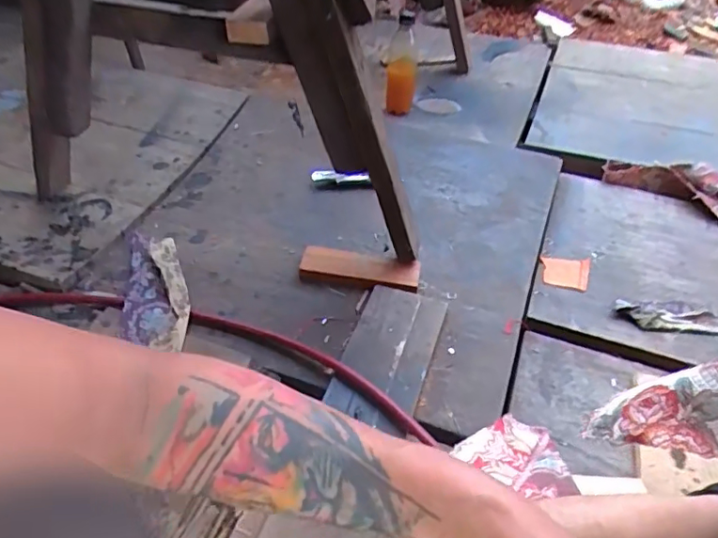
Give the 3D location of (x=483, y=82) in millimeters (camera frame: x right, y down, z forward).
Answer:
(287, -429, 1279)

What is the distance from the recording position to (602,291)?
827mm

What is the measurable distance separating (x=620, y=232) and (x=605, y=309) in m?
0.19

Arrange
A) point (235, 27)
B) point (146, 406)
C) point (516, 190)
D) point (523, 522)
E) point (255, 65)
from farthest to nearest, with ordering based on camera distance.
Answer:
point (255, 65) → point (516, 190) → point (235, 27) → point (146, 406) → point (523, 522)

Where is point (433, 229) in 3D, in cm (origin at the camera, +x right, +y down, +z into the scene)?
(12.0, -6.3, 89.1)

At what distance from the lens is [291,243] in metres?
0.88

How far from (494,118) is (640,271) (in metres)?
0.43

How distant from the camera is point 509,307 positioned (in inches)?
30.71

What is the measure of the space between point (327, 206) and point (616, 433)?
26.29 inches

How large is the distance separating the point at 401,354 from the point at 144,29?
56.8 cm

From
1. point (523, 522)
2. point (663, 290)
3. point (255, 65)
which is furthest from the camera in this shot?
point (255, 65)

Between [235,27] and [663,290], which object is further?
[663,290]

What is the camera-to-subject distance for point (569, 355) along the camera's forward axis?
74.2cm

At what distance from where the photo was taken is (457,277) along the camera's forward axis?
840 millimetres

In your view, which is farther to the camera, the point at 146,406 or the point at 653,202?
the point at 653,202

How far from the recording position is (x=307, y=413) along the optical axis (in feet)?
1.04

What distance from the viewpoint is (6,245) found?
849 mm

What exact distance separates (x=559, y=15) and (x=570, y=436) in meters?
1.35

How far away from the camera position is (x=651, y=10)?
163.0 centimetres

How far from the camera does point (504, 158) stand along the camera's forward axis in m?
0.97

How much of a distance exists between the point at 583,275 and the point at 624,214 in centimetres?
17.7

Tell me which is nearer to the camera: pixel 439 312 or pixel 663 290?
pixel 439 312

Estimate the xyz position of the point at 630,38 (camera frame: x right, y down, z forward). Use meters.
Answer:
(0.735, -0.626, 1.507)
